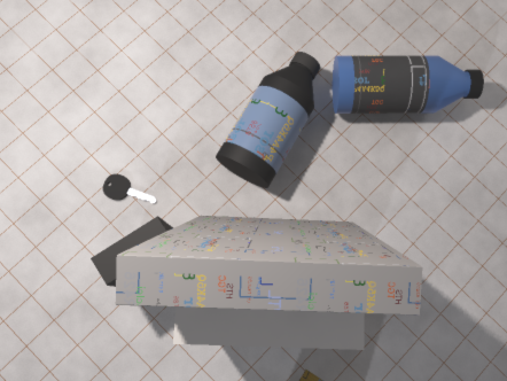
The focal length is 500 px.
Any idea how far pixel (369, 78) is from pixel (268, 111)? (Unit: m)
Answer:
0.105
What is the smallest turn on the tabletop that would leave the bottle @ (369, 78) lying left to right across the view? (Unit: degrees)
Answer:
1
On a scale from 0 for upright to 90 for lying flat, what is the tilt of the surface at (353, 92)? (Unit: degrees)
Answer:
50
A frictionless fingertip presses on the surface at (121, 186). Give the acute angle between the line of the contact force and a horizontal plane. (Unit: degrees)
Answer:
90
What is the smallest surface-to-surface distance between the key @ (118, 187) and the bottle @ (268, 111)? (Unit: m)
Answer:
0.076
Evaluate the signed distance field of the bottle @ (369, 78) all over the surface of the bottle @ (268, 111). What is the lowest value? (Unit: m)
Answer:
0.015
